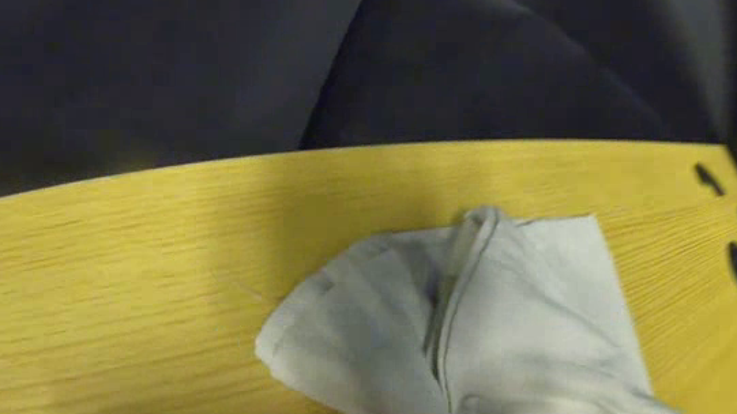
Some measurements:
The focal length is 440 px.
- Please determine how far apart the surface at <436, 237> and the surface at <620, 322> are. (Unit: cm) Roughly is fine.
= 13
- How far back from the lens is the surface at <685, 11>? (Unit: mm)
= 335
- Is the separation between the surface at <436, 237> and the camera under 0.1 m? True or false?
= False
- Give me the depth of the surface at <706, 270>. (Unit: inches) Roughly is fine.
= 11
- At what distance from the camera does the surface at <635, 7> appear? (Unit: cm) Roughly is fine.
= 37
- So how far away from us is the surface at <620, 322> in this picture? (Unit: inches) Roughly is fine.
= 8
